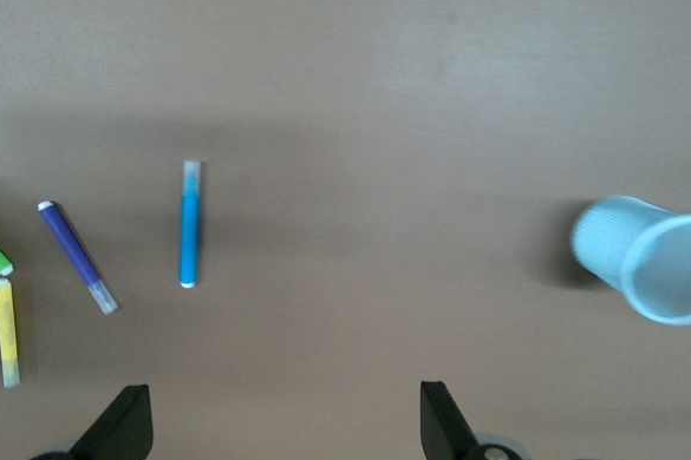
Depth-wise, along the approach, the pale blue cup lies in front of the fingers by 7.6 inches.
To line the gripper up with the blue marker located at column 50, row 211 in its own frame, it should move 10.1 inches to the left and 1.5 inches up.
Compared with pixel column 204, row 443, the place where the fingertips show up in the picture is higher.
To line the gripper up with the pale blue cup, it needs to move 10.3 inches to the right.
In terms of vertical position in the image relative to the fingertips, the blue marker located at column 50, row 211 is further up.
